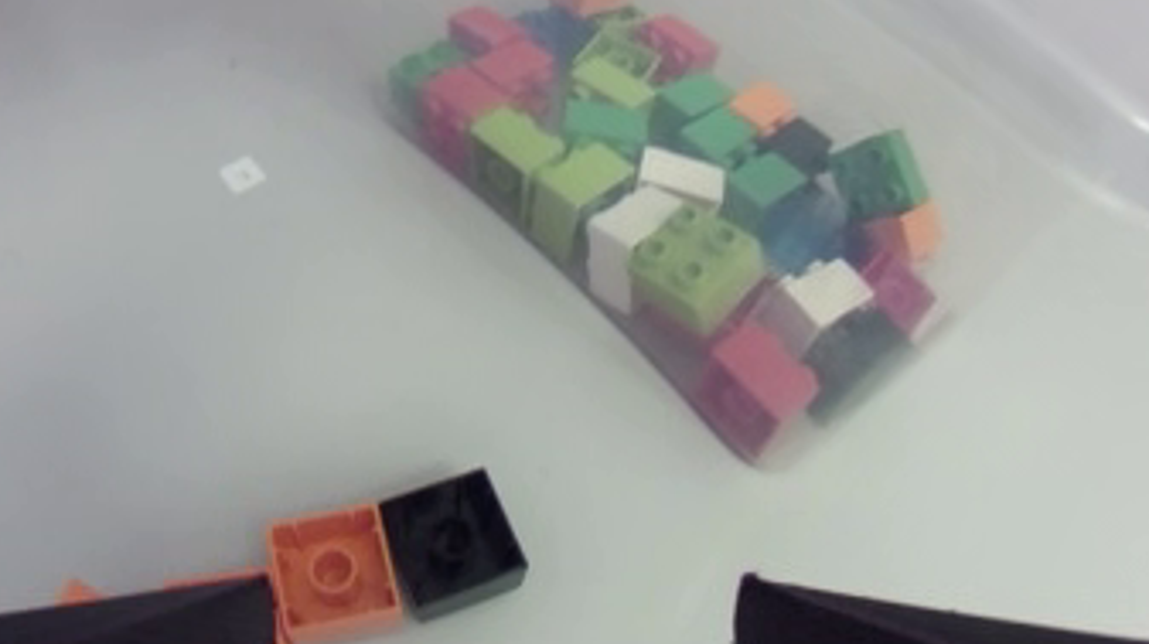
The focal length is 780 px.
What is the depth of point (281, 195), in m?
0.294
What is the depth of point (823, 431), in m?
0.211
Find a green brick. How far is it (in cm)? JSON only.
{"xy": [700, 260], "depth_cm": 20.8}
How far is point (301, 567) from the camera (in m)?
0.206
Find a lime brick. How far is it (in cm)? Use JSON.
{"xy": [513, 148], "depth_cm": 25.3}
